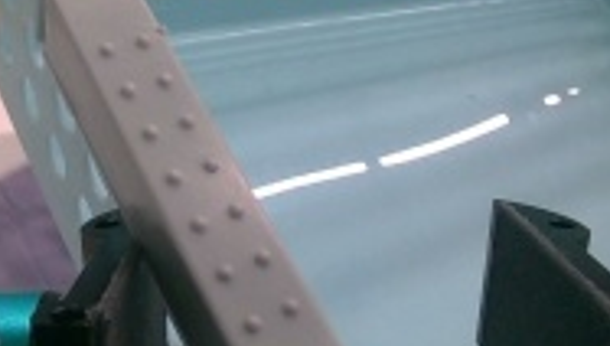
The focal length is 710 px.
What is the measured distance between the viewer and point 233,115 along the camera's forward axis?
0.22 m

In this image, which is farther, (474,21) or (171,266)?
(474,21)

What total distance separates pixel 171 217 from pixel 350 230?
0.433ft

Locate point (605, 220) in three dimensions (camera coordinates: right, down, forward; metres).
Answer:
(0.108, 0.018, 0.262)

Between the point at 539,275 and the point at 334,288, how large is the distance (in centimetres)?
11.1

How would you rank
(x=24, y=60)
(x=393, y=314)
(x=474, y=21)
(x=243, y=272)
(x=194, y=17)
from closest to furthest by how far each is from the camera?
(x=243, y=272) < (x=24, y=60) < (x=393, y=314) < (x=194, y=17) < (x=474, y=21)

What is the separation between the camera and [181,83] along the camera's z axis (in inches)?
3.94

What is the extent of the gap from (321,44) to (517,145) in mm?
81

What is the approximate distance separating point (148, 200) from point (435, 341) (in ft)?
0.44

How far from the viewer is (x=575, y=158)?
0.28 m

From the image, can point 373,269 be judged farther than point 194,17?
No

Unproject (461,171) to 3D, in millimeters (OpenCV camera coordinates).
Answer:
(53, 0, 248)

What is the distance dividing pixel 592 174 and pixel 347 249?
118 millimetres

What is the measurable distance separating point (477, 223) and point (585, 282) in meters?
0.15

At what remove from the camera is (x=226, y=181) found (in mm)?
92

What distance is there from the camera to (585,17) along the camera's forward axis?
33.9 centimetres

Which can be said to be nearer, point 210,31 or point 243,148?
point 243,148

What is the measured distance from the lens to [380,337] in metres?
0.20

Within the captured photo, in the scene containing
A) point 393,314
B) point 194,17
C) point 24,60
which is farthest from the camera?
point 194,17

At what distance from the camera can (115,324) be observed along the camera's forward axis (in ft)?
0.25

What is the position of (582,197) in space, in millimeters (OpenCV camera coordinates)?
(101, 10, 265)

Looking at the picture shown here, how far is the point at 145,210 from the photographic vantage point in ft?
0.30

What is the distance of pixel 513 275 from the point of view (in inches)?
3.97
